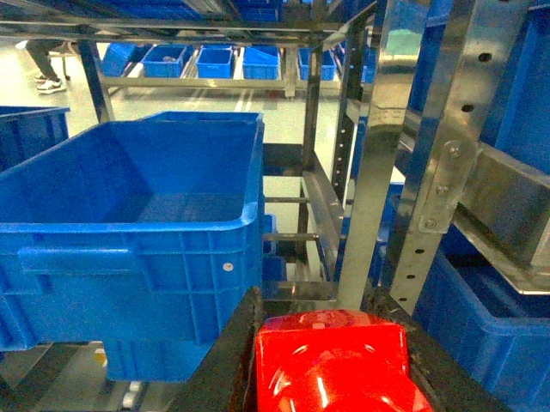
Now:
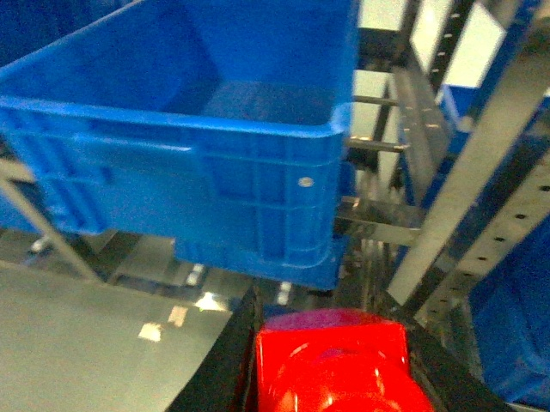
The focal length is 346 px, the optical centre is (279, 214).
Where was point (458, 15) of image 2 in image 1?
[344, 130]
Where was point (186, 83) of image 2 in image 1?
[119, 200]
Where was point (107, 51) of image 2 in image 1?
[46, 179]
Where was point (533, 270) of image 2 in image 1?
[440, 325]
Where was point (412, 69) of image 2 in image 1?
[319, 172]
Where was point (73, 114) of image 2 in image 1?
[20, 232]
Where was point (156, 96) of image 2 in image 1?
[91, 213]
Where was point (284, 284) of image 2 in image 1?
hidden
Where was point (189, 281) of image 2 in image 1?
[125, 402]
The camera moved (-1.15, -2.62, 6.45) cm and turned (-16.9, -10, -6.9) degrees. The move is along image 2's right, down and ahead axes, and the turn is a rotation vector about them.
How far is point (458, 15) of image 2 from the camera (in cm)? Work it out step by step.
Same point in image 1: (344, 130)
Lens distortion: small
Without the rotation = (344, 130) rotated by (16.9, 10, 6.9) degrees = (441, 16)
Disparity in x = 441 − 458 = -17 px
Pixels from centre = 441 − 279 = 162 px
Depth = (focal length × move right − pixels from centre × move ahead) / disparity = (346 × (-1.15) − 162 × 6.45) / (-17) = (-397.9 − 1044.9) / (-17) = -1442.8 / (-17) = 84.9 cm
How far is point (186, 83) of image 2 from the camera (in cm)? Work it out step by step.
Same point in image 1: (119, 200)
Lens distortion: small
Without the rotation = (119, 200) rotated by (16.9, 10, 6.9) degrees = (189, 82)
Disparity in x = 189 − 186 = 3 px, too small to triangulate
Estimated depth ≈ 65.0 cm
